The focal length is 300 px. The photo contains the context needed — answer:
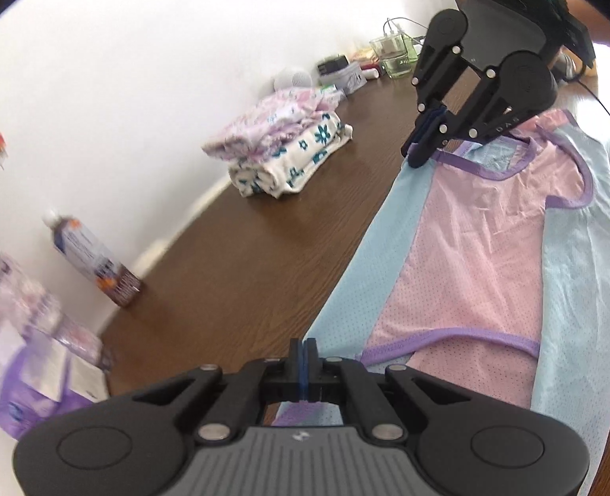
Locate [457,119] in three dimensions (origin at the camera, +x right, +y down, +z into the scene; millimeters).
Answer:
(115, -100, 187)

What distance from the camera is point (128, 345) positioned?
1.154 feet

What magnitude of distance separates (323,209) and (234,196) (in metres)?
0.22

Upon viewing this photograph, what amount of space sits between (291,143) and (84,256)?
360mm

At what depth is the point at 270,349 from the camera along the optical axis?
23.6 centimetres

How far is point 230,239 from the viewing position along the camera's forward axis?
15.87 inches

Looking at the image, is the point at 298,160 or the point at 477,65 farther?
the point at 298,160

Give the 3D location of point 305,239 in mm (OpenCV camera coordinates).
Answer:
(0, -9, 321)

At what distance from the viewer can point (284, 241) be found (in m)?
0.34

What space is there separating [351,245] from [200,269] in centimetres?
22.0

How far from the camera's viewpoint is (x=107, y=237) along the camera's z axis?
0.44 m

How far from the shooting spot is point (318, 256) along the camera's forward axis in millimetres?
291

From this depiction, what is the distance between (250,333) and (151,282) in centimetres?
28.3

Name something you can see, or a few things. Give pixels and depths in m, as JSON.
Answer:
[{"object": "table", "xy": [231, 259], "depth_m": 0.368}, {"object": "shirt", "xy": [476, 243], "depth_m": 0.206}]

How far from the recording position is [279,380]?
0.10 metres

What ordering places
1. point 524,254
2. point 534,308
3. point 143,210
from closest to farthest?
point 534,308
point 524,254
point 143,210

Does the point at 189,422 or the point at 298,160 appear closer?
the point at 189,422

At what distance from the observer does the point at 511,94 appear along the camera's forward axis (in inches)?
5.57
